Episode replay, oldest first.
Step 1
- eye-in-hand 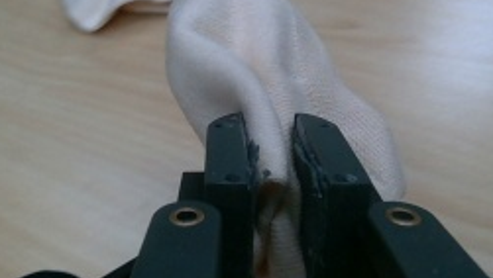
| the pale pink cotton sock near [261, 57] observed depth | 12.4 cm |
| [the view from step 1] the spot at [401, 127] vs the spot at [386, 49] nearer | the spot at [401, 127] |
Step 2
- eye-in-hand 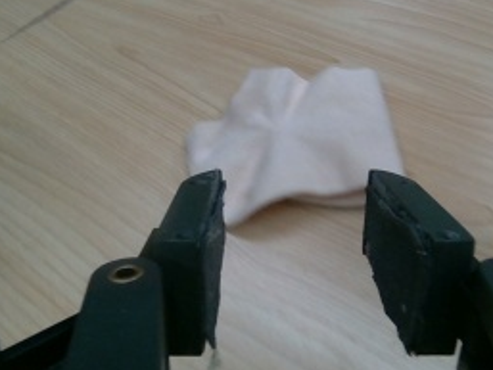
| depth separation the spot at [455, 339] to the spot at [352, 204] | 12.0 cm |
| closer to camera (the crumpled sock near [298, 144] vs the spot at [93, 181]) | the crumpled sock near [298, 144] |
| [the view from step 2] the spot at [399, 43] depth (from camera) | 25.8 cm |
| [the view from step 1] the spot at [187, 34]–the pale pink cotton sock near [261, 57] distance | 2.3 cm |
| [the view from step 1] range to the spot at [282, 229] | 9.2 cm |
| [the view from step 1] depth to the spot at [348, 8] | 27.9 cm |
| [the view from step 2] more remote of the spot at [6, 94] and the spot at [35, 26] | the spot at [35, 26] |
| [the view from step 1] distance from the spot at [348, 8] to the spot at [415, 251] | 24.2 cm |
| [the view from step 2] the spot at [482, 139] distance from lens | 20.8 cm |
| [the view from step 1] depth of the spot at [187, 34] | 12.6 cm |
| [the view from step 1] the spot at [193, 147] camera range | 21.5 cm |
